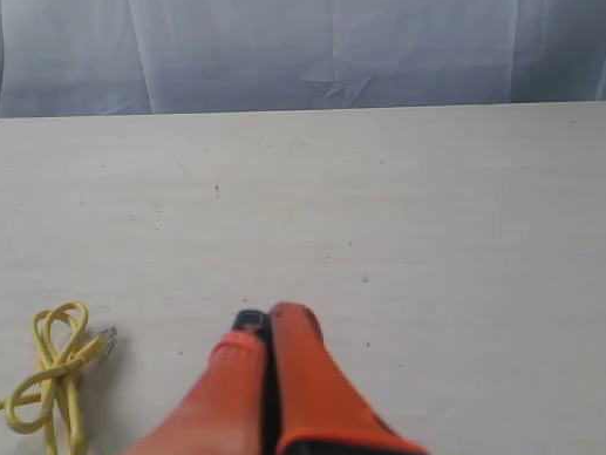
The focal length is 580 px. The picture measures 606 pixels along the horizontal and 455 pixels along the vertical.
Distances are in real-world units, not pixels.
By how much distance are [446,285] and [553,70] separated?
1.429 feet

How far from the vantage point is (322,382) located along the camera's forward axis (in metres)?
0.088

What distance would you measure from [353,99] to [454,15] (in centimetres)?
15.5

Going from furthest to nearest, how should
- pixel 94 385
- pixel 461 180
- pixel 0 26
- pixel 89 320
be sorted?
pixel 0 26 → pixel 461 180 → pixel 89 320 → pixel 94 385

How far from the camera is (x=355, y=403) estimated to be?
0.084 metres

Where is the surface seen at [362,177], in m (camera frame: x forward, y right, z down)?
(0.551, 0.057, -0.048)

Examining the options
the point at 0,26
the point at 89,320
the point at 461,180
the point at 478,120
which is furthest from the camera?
the point at 0,26

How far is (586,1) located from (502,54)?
10.4cm

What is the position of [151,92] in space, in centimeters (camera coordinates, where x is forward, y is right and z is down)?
(74.8, -20.0, -17.9)

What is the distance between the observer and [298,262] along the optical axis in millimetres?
447

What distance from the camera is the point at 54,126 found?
0.662 m

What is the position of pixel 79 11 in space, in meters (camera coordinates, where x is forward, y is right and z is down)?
(0.687, -0.274, -0.265)

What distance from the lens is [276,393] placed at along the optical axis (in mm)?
99

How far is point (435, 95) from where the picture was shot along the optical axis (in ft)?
2.452

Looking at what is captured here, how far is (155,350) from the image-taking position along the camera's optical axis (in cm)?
37.4

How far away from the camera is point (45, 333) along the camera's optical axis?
0.360m

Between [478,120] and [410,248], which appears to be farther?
[478,120]

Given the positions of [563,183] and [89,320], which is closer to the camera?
[89,320]

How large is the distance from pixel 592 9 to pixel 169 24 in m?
0.500

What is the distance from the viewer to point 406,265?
44.1 cm

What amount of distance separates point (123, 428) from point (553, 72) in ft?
2.128

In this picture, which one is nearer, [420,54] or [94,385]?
[94,385]

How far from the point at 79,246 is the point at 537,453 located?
0.356m
